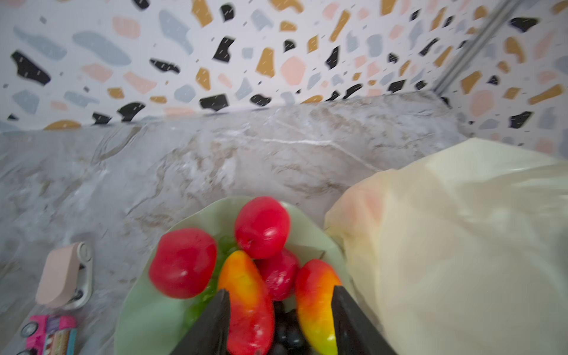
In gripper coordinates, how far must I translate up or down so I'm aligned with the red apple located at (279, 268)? Down: 9 centimeters
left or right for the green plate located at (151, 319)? Left
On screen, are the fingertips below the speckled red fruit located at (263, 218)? Yes
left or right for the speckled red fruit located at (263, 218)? Left
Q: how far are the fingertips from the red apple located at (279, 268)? 13 centimeters
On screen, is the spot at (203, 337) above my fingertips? No
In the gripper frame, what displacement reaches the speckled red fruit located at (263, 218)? Left: 2 centimeters / down: 3 centimeters / forward: 10 centimeters
